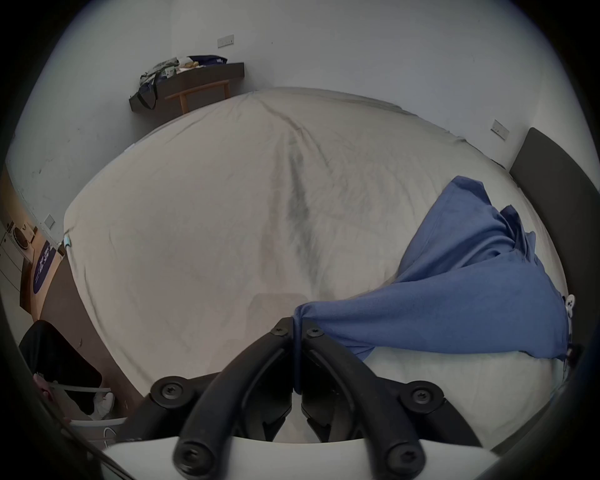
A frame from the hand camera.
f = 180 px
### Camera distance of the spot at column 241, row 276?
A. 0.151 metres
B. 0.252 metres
A. 0.151 metres

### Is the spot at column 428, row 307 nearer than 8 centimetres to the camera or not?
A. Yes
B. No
B. No

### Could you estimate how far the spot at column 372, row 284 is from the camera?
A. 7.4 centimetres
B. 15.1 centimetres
B. 15.1 centimetres

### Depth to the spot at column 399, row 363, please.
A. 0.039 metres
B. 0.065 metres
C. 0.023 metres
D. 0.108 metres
D. 0.108 metres

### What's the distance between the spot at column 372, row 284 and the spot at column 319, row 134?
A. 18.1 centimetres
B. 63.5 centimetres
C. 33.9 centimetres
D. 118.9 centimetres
C. 33.9 centimetres

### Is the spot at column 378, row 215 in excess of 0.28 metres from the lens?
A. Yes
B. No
B. No

